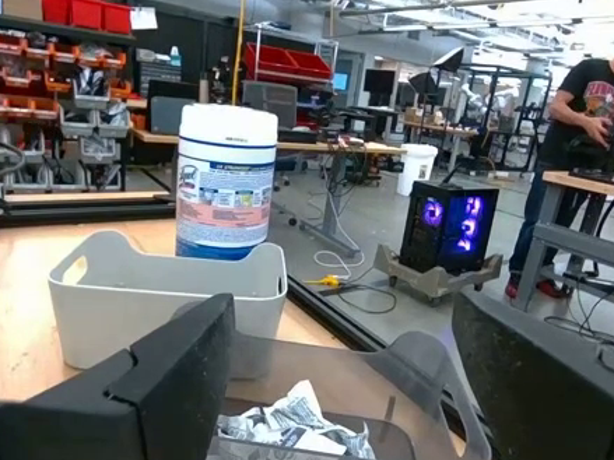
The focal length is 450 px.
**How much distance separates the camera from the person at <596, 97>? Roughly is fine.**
2.6 m

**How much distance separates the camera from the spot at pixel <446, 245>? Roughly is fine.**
2.8 m

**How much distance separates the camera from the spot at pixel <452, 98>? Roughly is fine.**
5.1 m

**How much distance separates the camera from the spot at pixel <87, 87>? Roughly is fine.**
2.2 m

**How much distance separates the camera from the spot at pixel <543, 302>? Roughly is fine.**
2.8 m

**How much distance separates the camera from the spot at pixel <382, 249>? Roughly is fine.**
3.0 m

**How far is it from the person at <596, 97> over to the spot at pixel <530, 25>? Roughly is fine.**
3.2 m

